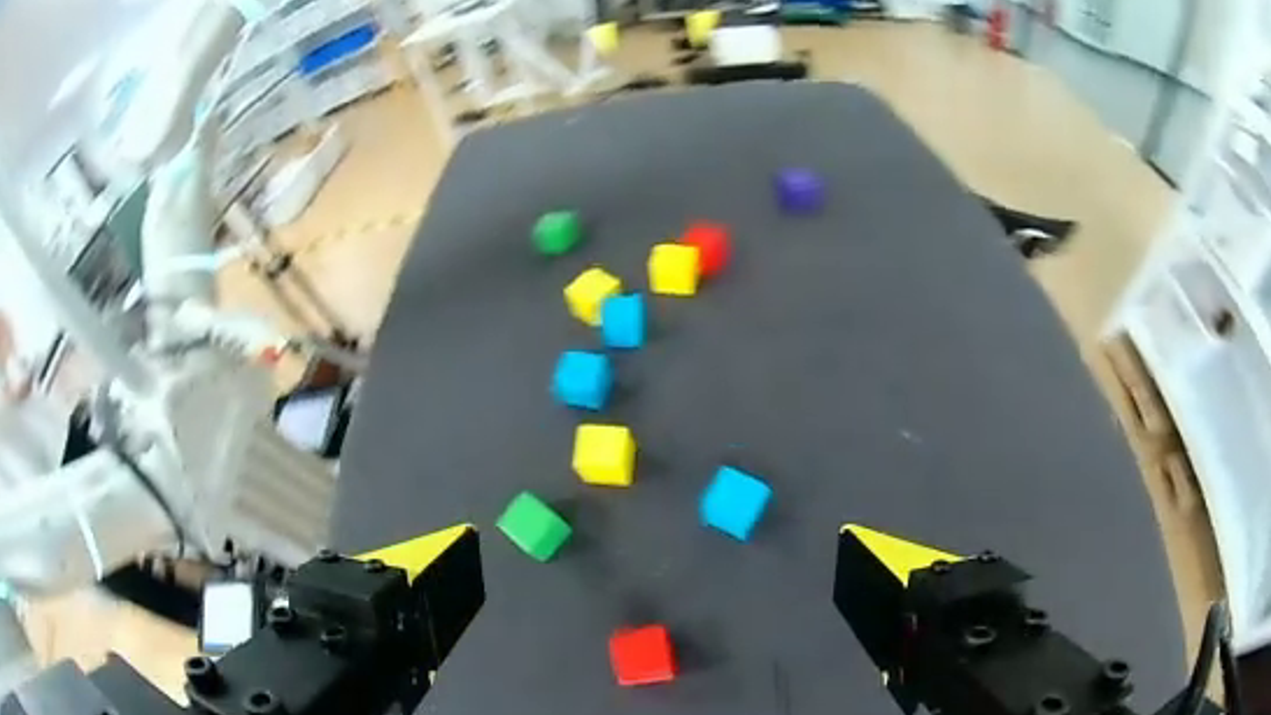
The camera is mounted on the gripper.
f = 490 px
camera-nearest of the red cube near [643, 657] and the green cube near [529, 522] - the red cube
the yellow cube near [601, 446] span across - 0.039 m
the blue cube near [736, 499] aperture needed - 0.036 m
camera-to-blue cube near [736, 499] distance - 0.283 m
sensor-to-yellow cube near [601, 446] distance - 0.312 m
